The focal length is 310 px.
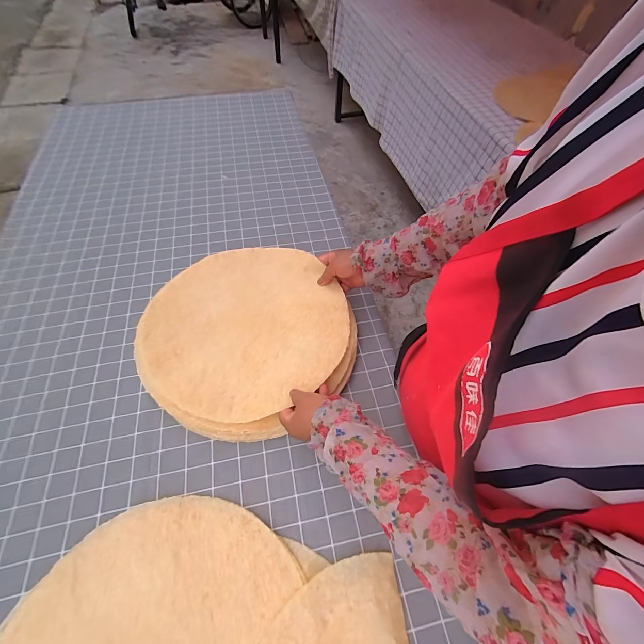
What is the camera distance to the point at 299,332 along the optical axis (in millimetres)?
574

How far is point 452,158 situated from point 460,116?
136 mm

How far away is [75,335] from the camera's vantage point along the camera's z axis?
1.970ft

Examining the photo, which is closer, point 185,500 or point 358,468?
point 358,468

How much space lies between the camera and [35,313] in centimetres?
62.5

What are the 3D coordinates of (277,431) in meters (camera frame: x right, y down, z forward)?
(-0.070, 0.173, 0.495)

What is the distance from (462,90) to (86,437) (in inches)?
58.76

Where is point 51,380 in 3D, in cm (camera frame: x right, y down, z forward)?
(-47.6, 10.3, 55.2)

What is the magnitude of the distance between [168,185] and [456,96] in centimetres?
105.3

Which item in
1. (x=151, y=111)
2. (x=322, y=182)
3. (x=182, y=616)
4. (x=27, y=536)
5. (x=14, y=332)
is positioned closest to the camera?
(x=182, y=616)

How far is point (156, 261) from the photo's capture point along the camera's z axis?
701 millimetres

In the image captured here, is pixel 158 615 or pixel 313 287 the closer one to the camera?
pixel 158 615

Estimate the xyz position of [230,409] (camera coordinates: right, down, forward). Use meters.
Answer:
(-0.142, 0.136, 0.488)

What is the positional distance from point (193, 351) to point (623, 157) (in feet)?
1.832

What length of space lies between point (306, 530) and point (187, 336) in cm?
36.5

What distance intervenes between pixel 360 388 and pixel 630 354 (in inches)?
17.09

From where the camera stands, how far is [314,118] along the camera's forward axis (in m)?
2.400

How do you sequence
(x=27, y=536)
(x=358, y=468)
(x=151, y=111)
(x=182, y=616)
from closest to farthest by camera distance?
(x=358, y=468)
(x=182, y=616)
(x=27, y=536)
(x=151, y=111)

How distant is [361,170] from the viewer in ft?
6.909

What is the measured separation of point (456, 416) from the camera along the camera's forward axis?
235 millimetres

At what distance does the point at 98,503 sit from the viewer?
456 mm

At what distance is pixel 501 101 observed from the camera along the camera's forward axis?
3.920ft

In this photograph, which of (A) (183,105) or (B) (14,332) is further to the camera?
(A) (183,105)
